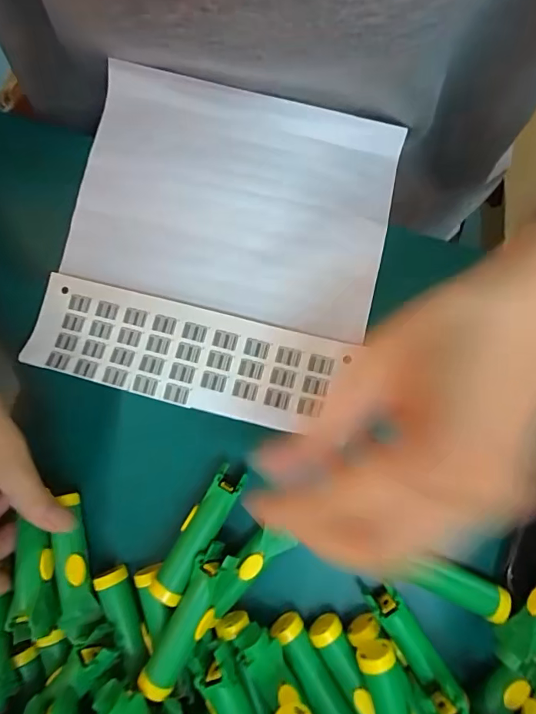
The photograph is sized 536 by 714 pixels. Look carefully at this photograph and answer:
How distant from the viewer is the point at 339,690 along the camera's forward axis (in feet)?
0.819

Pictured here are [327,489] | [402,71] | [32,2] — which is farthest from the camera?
[32,2]

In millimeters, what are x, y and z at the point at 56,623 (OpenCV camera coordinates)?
(-124, 156, 257)

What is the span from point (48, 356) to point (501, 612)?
307 mm

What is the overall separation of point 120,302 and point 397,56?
205 millimetres

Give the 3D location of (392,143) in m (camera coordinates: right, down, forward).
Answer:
(0.086, -0.148, 0.303)

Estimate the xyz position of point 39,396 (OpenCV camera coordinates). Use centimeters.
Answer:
(-15.0, 2.6, 28.7)

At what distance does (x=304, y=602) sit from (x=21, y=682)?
0.554ft

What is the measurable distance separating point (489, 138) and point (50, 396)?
35.8 centimetres

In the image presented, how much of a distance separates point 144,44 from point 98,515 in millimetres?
277

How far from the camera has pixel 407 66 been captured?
22.6cm

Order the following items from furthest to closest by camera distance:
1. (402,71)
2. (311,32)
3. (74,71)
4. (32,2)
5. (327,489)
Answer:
(74,71) → (32,2) → (402,71) → (311,32) → (327,489)

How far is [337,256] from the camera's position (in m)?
0.287

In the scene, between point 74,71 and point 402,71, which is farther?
point 74,71

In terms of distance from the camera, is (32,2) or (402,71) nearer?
(402,71)

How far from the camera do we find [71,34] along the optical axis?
0.273 m

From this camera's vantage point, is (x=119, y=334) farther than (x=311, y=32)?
Yes

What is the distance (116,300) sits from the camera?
0.914ft

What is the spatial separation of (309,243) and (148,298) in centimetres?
11.2

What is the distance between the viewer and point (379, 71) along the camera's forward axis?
0.229m

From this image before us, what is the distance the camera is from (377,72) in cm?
23.0

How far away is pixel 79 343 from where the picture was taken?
278 mm

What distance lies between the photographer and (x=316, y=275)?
11.13 inches
